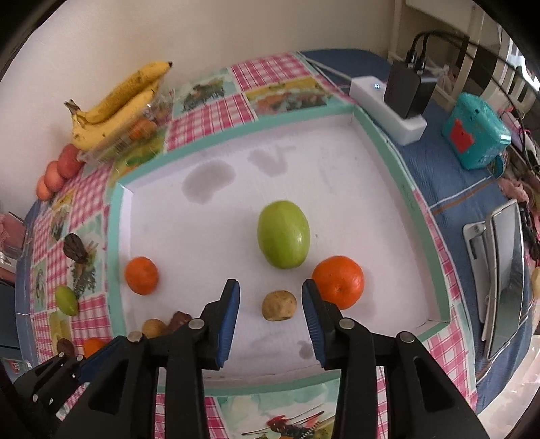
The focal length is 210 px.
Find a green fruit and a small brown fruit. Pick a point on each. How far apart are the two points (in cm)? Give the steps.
Green fruit: at (284, 235), depth ~ 13.8 cm
Small brown fruit: at (279, 306), depth ~ 13.8 cm
Difference across the image ~ 5.0 cm
Depth difference = 13.8 - 13.8 = 0.0 cm
Total distance = sqrt(difference across the image**2 + depth difference**2) = sqrt(5.0**2 + 0.0**2) = 5.0 cm
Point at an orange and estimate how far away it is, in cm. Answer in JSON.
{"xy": [339, 277], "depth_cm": 12.7}
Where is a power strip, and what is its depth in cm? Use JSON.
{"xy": [388, 108], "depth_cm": 18.4}
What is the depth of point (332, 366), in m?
0.065
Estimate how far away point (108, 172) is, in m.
0.257
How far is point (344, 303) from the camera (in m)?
0.126
